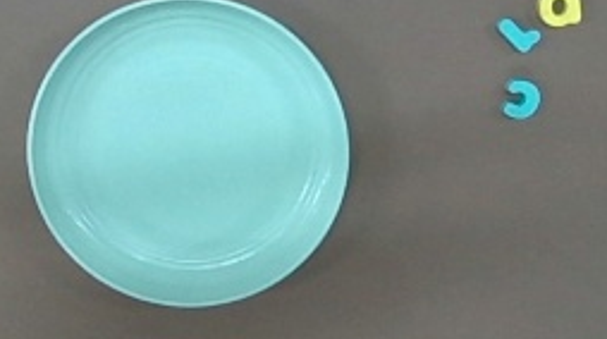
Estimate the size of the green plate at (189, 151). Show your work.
Physical size: about 19.8 cm
Edges: (75, 38), (300, 263)
Size in the image = sqrt((300 - 75)^2 + (263 - 38)^2) = 318 px
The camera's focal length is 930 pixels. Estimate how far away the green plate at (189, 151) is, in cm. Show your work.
Distance = focal length * physical size / size in the image = 930 * 19.8 / 318 = 57.9 cm
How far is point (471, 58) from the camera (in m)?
0.586
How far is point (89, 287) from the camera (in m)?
0.616
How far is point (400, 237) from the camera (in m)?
0.612
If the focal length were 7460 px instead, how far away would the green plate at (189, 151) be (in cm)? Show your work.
Distance = focal length * physical size / size in the image = 7460 * 19.8 / 318 = 464.5 cm
